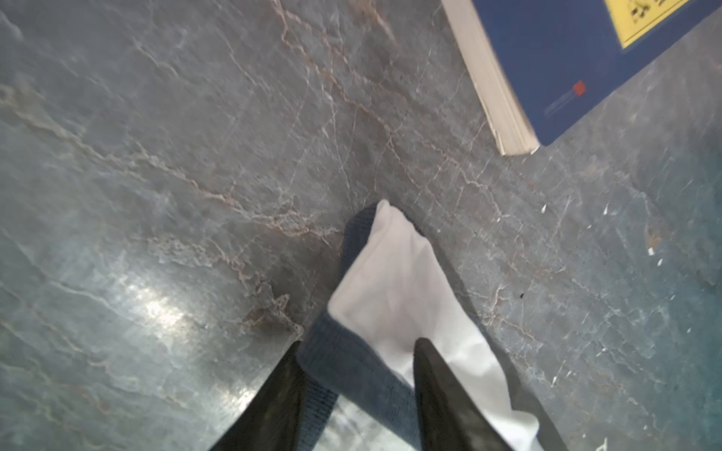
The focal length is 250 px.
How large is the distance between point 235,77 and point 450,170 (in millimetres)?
99

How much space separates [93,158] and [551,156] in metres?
0.205

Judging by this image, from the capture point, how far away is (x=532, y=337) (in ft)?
0.477

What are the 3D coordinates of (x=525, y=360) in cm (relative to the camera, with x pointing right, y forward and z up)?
(9.5, 14.5, -7.7)

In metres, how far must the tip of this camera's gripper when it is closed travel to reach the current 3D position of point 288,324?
0.032

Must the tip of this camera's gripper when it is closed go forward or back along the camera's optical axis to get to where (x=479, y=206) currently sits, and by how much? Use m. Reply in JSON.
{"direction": "forward", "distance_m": 0.034}

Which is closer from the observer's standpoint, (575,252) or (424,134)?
(424,134)

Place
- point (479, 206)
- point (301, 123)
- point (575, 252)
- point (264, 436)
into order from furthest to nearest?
point (575, 252) > point (479, 206) > point (301, 123) > point (264, 436)

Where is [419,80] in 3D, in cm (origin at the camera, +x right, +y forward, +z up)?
(2.7, 11.5, 5.9)

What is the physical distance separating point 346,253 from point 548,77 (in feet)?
0.394

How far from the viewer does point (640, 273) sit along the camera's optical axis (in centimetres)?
17.3

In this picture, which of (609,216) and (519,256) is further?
(609,216)

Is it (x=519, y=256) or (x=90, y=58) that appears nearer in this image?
(x=90, y=58)

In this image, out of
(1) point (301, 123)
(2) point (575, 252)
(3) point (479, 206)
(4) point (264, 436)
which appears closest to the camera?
(4) point (264, 436)

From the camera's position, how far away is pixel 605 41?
129 mm

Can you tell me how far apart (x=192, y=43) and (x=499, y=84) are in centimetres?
12.5

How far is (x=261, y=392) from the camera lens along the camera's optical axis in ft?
0.246

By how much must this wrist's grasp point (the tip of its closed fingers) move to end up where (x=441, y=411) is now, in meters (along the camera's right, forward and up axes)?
(0.023, -0.022, -0.002)

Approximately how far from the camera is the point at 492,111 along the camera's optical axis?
0.403 feet

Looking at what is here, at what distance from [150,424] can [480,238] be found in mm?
156

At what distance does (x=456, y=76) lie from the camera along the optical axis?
0.121 meters

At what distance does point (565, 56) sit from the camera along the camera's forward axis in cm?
12.1

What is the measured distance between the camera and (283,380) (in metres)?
0.081

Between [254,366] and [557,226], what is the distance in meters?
0.171

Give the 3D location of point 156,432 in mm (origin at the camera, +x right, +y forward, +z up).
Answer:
(-74, 92, -73)

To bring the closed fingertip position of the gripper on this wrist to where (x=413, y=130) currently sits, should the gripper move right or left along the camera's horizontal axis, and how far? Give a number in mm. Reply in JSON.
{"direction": "right", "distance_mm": 25}

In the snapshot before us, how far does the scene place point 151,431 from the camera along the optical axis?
9.1cm
